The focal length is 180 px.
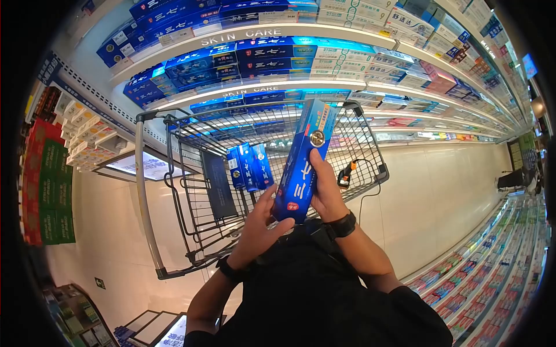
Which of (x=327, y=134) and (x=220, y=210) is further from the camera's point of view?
(x=220, y=210)

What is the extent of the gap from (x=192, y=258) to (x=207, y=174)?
1.041 feet

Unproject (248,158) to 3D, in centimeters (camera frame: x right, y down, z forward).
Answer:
(-17.5, -9.8, 80.6)

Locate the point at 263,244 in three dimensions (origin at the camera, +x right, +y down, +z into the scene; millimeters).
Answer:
(-40, 113, 296)

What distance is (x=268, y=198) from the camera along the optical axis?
0.326m

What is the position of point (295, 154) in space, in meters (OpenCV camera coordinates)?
(0.016, -0.045, 0.311)

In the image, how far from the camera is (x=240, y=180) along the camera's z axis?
0.786m

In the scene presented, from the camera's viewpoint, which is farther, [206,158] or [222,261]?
[206,158]

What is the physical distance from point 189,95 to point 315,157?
519 mm

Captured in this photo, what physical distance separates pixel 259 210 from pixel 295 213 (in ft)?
0.212

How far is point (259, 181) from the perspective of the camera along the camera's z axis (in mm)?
814

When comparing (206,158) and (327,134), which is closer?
(327,134)

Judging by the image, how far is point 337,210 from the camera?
314 mm

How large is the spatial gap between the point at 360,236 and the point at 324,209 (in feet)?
0.303

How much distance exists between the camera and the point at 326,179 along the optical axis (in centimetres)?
30.6

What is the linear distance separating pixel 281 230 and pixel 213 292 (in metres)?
0.187

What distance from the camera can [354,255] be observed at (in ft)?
1.032

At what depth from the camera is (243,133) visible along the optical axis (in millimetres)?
906

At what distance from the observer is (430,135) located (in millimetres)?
1231

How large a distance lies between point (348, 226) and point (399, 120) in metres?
1.082

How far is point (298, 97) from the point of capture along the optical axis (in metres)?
0.697
